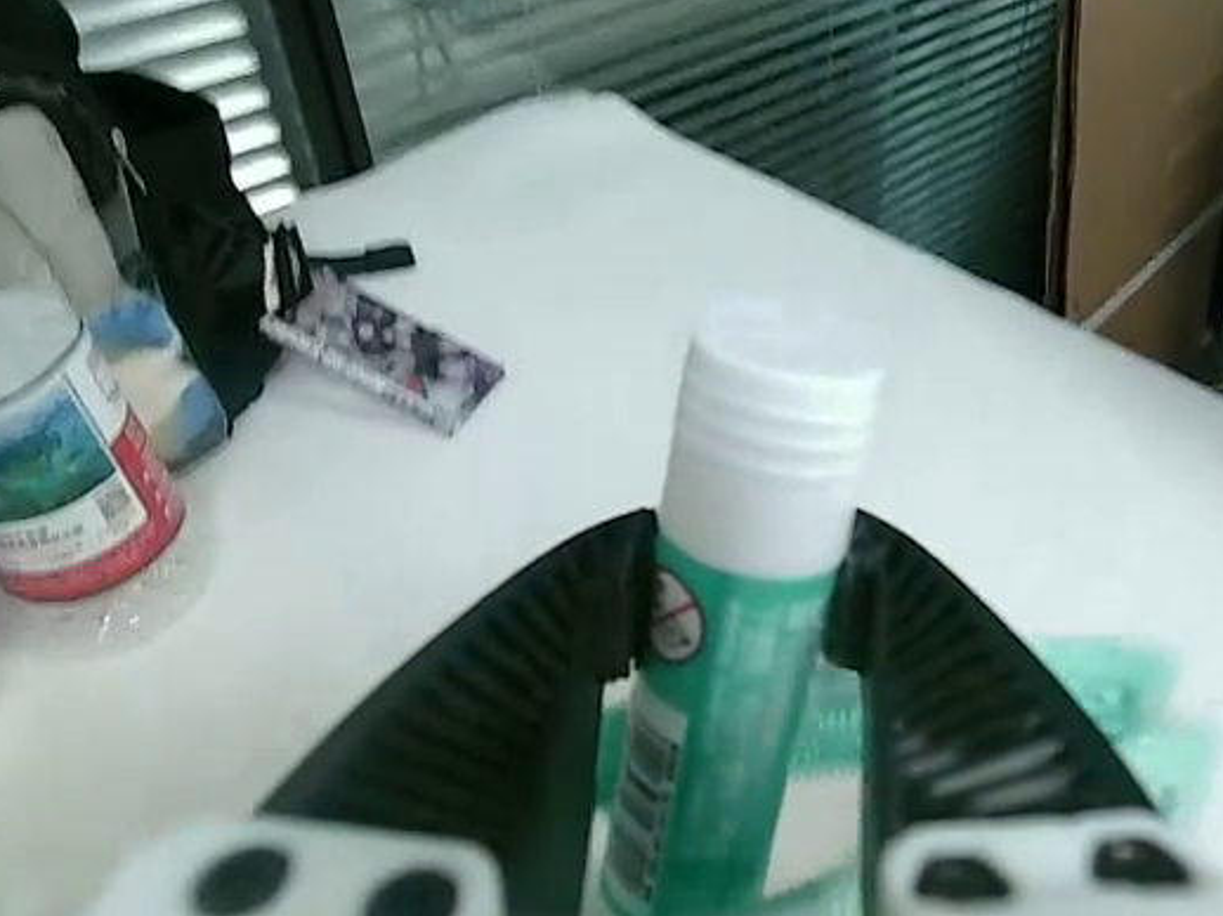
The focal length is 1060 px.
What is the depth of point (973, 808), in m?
0.09
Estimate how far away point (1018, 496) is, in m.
0.45
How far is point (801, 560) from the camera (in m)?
0.13
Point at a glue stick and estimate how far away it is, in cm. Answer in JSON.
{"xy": [782, 381], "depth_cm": 11.7}
